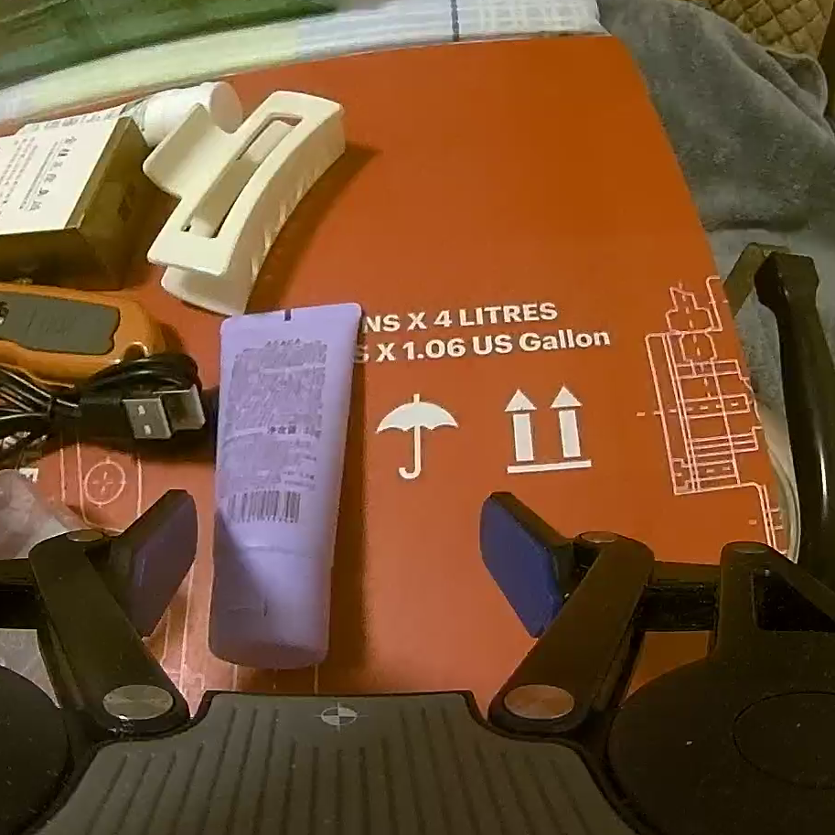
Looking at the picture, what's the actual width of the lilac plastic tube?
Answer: 3.3 cm
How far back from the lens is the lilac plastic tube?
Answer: 17.9 cm
